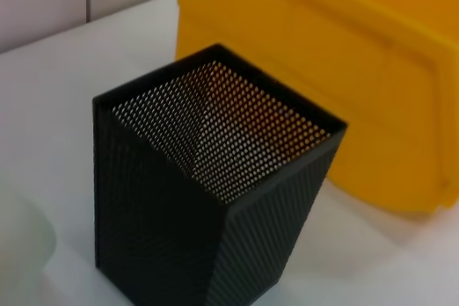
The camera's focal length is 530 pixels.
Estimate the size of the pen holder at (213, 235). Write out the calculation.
True size ≈ 12.5 cm
Edge pixels: (122, 291), (260, 70)
Size in the image = sqrt((260 - 122)^2 + (291 - 70)^2) = 261 px
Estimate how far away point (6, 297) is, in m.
0.24
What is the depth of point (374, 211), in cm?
33.6
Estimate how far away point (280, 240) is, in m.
0.24
